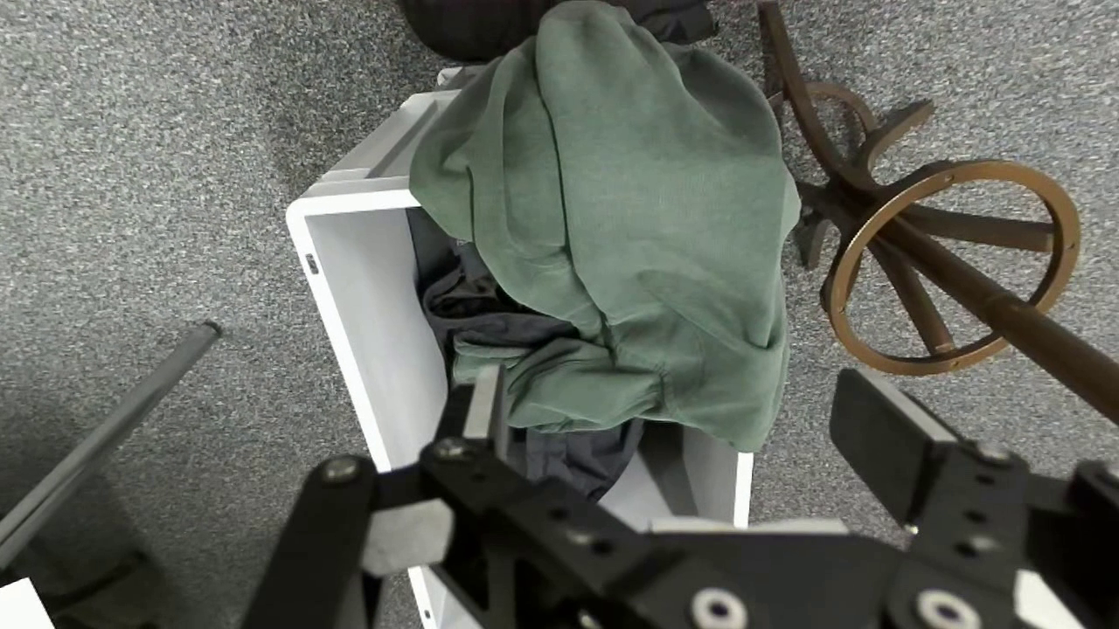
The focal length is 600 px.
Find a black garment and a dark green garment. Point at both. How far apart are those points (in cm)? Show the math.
Black garment: at (472, 29), depth ≈ 96.7 cm
Dark green garment: at (600, 167), depth ≈ 43.7 cm
Difference in the image plane ≈ 38.9 cm
Depth difference = 96.7 - 43.7 = 53.0 cm
Distance = √(difference in the image plane² + depth difference²) = √(38.9² + 53.0²) = 65.7 cm
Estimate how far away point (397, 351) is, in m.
0.672
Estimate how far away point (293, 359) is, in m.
1.439
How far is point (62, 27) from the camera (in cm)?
107.7
